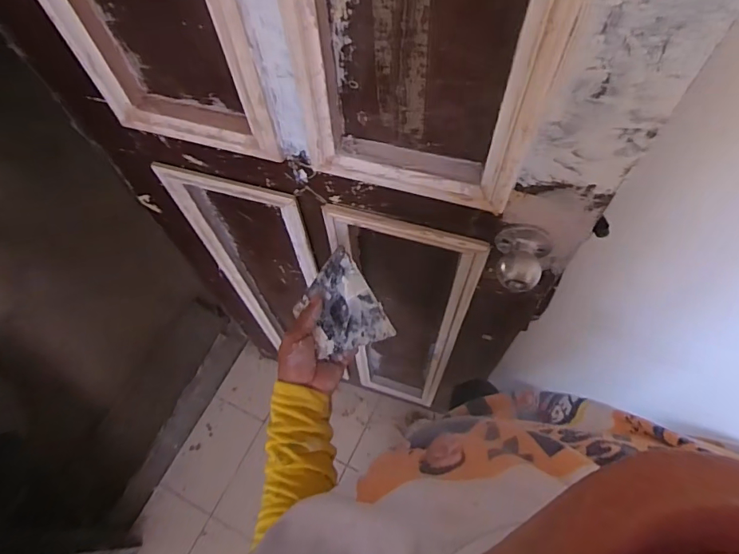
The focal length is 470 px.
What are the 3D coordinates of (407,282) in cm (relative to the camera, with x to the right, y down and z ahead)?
(7.4, 1.2, 92.4)

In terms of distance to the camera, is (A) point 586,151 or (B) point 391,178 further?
(B) point 391,178

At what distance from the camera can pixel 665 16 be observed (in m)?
0.312

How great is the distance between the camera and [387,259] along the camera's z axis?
0.863 metres

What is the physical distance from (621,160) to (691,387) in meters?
0.622

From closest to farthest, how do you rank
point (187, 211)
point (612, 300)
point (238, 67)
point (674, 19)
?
point (674, 19) → point (238, 67) → point (187, 211) → point (612, 300)

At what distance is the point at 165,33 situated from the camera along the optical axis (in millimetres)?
505

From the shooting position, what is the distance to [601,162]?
438 millimetres

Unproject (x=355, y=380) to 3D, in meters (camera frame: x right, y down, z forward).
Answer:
(-0.046, 0.344, 1.572)

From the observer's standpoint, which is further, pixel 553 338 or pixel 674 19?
pixel 553 338

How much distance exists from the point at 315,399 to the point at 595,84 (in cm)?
41.9

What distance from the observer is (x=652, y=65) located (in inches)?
13.51

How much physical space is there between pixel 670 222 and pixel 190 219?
819 millimetres

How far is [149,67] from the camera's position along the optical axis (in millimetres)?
558

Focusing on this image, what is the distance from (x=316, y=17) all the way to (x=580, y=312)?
32.06 inches

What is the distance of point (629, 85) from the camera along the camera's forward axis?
1.191 ft

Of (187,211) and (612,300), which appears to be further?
(612,300)

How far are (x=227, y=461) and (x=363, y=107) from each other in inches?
58.19

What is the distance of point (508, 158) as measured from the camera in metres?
0.450

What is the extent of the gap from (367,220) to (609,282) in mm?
547

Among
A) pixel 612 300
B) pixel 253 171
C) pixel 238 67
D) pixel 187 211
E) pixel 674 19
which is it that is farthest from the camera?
pixel 612 300

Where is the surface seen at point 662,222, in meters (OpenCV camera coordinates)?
(0.506, -0.094, 0.815)

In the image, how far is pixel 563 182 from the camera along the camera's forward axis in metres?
0.474
